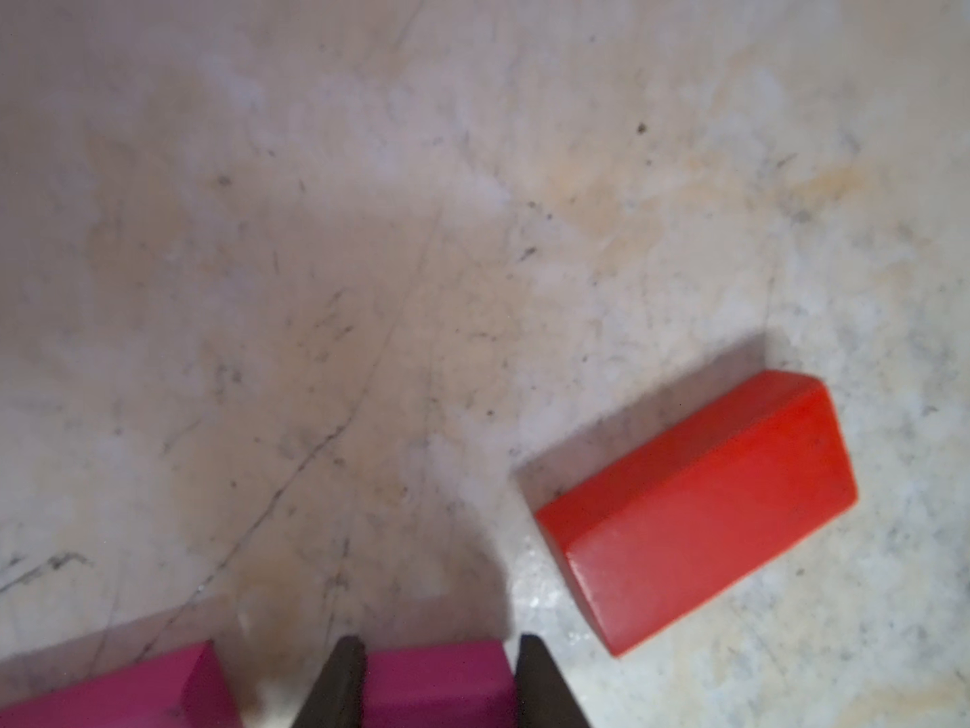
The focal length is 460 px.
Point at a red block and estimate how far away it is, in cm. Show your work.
Pixel: (717, 495)
Opposite edges: (571, 587), (837, 422)
Span in pixels = √((837 − 571)² + (587 − 422)²) = 313 px
Actual span ≈ 6.2 cm
Depth = focal length × actual span / span in pixels = 460 × 6.2 / 313 = 9.1 cm
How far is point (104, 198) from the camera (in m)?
0.078
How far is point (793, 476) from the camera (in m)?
0.092
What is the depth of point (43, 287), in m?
0.079
